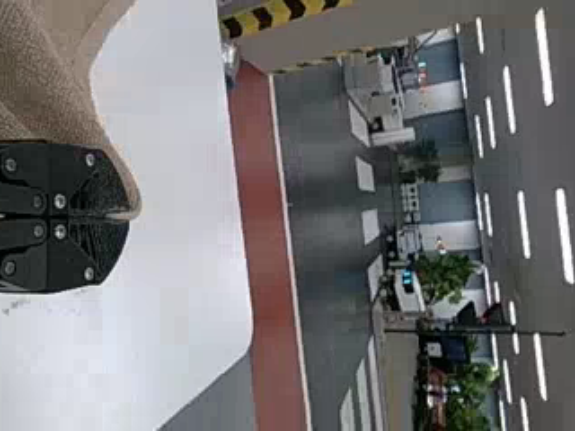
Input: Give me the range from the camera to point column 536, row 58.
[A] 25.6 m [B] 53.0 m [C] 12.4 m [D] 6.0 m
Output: [D] 6.0 m
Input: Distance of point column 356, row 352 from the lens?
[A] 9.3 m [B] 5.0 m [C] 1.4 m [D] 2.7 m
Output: [B] 5.0 m
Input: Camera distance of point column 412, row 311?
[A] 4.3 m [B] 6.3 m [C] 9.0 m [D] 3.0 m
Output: [B] 6.3 m
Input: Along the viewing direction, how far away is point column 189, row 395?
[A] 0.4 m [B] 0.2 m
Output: [A] 0.4 m
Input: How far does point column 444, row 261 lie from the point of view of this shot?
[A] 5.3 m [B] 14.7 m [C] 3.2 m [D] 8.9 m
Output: [D] 8.9 m
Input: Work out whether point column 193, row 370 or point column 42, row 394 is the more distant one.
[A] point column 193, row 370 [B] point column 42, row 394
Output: [A] point column 193, row 370
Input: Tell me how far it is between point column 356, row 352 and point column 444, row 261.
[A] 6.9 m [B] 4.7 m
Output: [B] 4.7 m
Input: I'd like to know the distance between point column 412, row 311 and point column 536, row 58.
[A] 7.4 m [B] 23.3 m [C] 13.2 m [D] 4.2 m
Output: [D] 4.2 m
